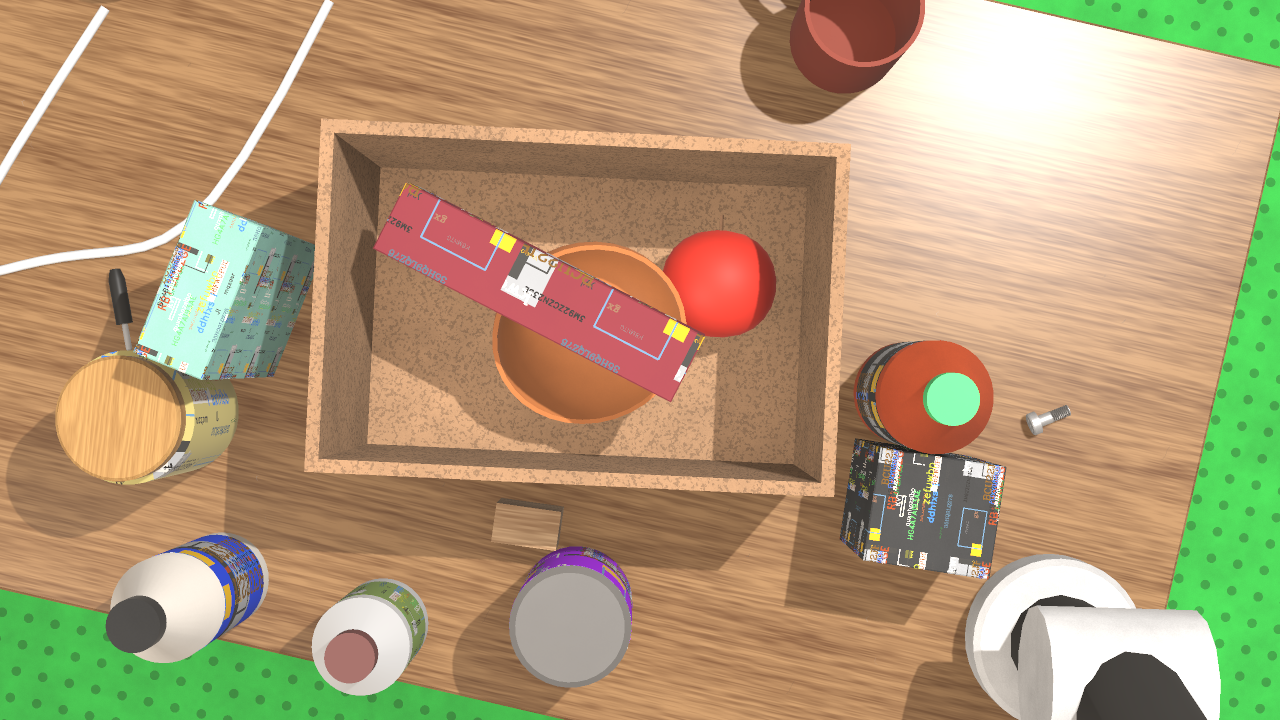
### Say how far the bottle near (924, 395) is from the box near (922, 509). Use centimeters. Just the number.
8.3

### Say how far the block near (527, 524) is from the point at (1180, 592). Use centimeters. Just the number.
112.2

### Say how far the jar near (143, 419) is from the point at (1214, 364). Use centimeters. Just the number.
69.0

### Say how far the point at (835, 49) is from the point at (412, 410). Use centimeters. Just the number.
37.1

